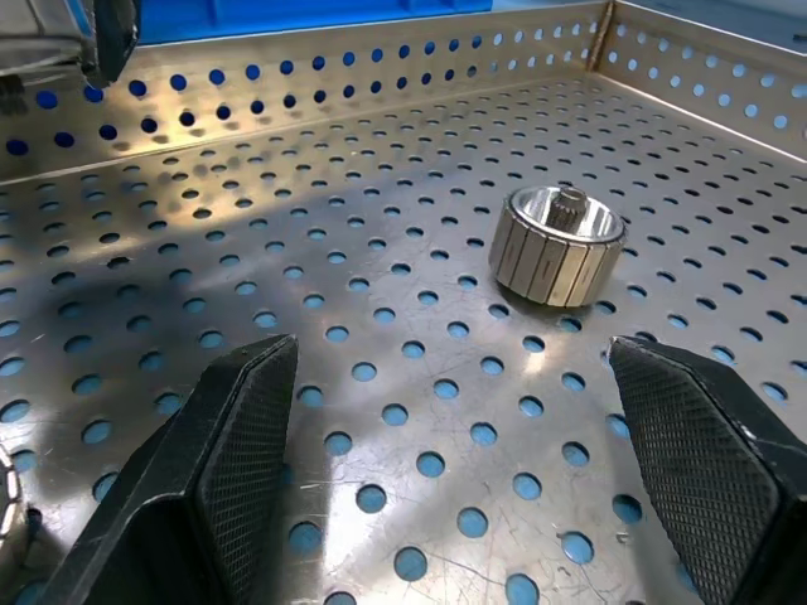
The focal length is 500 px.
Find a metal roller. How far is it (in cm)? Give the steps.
Position in the image: (559, 240)
Endpoints: (499, 218), (611, 271)
Span in the image = sqrt((611 - 499)^2 + (271 - 218)^2) = 124 px
Real span ≈ 3.6 cm
Depth = focal length * real span / span in the image = 500 * 3.6 / 124 = 14.5 cm
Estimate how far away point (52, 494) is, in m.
0.103
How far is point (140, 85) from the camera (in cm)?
19.9
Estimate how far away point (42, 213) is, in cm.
18.0
